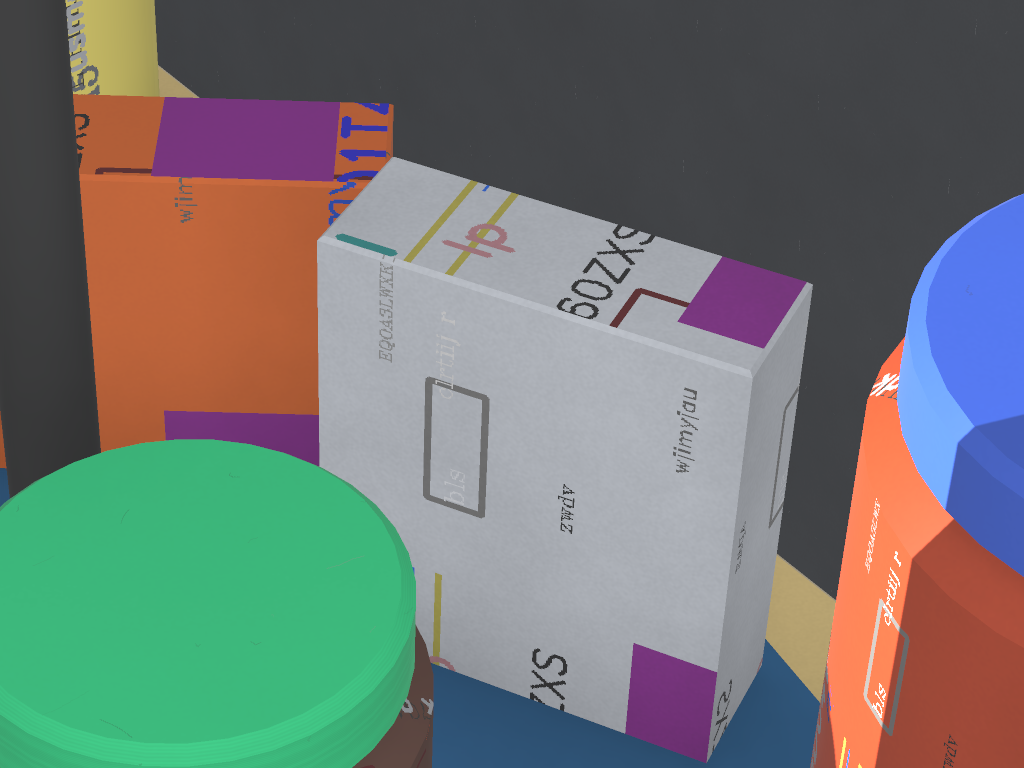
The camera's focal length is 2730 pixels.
Prompt: Distance of the box seen at (565, 443) from camera < 20 centimeters? Return JSON.
Response: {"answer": false}

Prompt: The surface at (776, 642) — depth, in cm? Return JSON.
Response: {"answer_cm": 49.9}

Prompt: In terms of distance to the camera, which is greater: the surface at (806, 355) or the surface at (560, 223)? Return JSON.
Response: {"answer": "surface at (806, 355)"}

Prompt: I'd like to know the distance between the surface at (544, 730) and the box seen at (565, 443). Measure in cm. Return JSON.
Response: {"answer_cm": 6.3}

Prompt: does the camera sit more than 20 centimeters from the surface at (958, 413)
Return JSON.
Response: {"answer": true}

Prompt: How far back from the lens is the surface at (482, 312), in cm? Return JSON.
Response: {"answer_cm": 43.6}

Prompt: How far apart are the surface at (787, 557) and the surface at (482, 312) in real space, point to point, in cm? Return JSON.
Response: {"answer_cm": 63.0}

